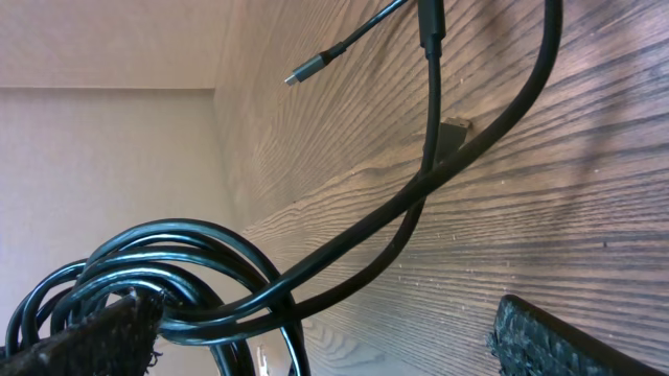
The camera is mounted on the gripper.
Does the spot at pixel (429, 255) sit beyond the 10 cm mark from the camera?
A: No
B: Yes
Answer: B
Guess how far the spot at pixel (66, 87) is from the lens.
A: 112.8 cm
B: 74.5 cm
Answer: B
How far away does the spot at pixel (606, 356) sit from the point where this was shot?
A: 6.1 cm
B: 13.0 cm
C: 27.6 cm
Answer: A
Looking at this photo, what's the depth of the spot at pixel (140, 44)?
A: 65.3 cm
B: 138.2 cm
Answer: A
